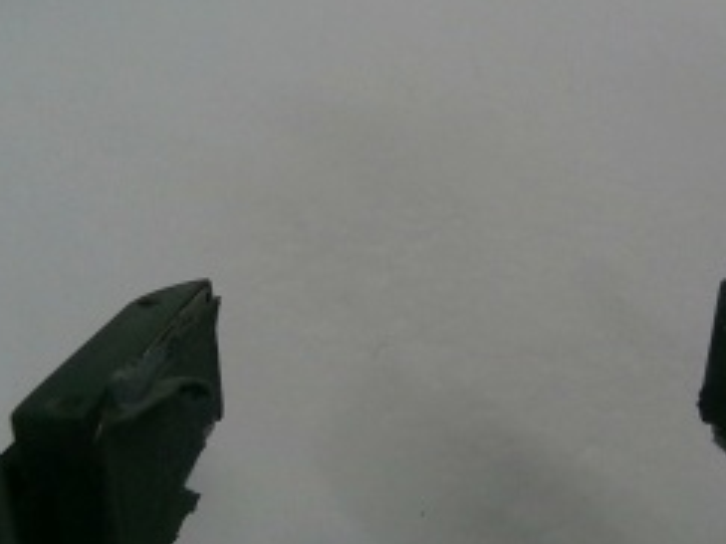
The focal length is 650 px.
What's the camera's distance to the spot at <351, 455>?
Options: 0.135m | 0.243m
0.135m
What is the depth value of the spot at <360, 34>?
Options: 0.057m | 0.194m | 0.105m | 0.031m
0.194m
Pick the farther one: the spot at <688, 219> or the spot at <476, 410>.
Options: the spot at <476, 410> | the spot at <688, 219>
the spot at <688, 219>
